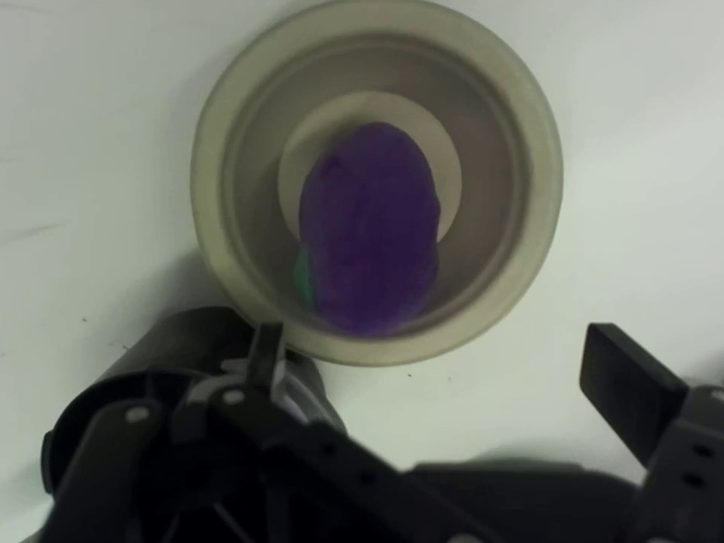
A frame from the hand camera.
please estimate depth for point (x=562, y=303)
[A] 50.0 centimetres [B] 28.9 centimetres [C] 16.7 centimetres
[B]
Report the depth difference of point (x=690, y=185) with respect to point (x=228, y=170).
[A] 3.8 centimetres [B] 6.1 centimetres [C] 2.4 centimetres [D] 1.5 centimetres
[A]
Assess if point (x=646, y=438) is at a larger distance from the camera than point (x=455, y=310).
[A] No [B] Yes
[A]
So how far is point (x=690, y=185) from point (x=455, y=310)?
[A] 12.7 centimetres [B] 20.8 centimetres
[A]
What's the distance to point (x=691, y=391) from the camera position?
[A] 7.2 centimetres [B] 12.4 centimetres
[B]
